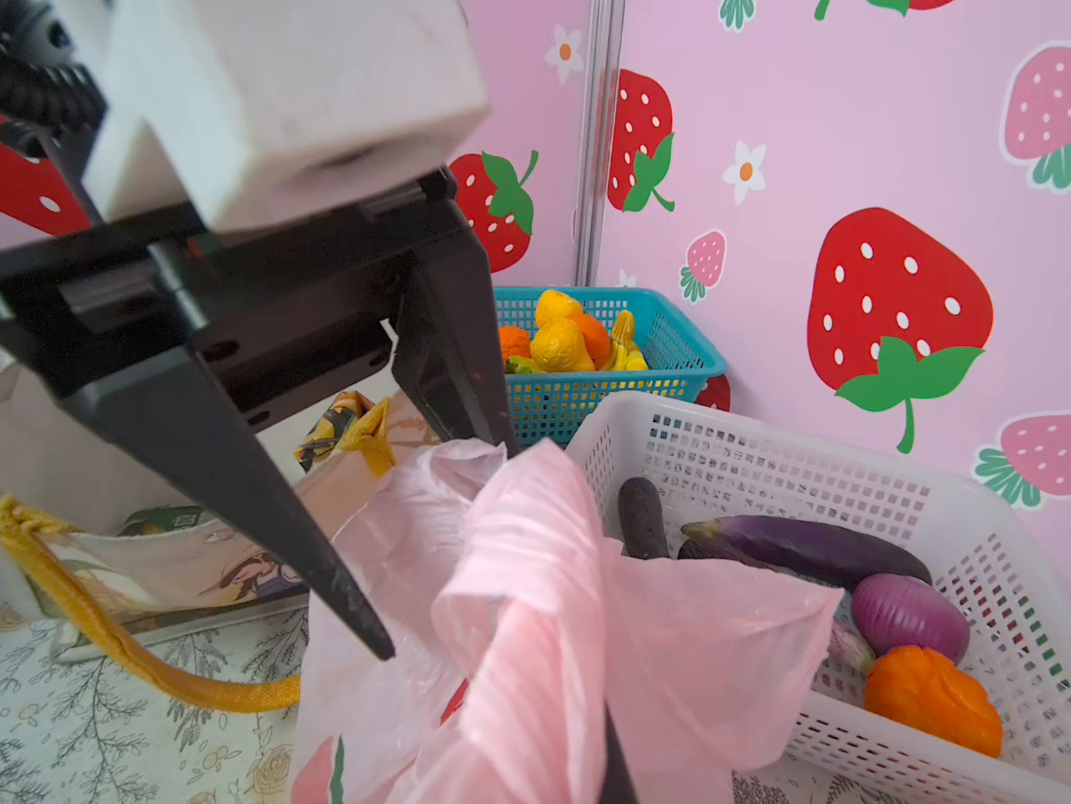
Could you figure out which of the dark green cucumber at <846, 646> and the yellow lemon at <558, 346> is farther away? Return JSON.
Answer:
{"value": "yellow lemon"}
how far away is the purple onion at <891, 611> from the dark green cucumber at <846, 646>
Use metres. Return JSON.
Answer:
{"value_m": 0.041}
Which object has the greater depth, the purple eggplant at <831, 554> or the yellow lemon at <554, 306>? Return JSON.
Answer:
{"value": "yellow lemon"}
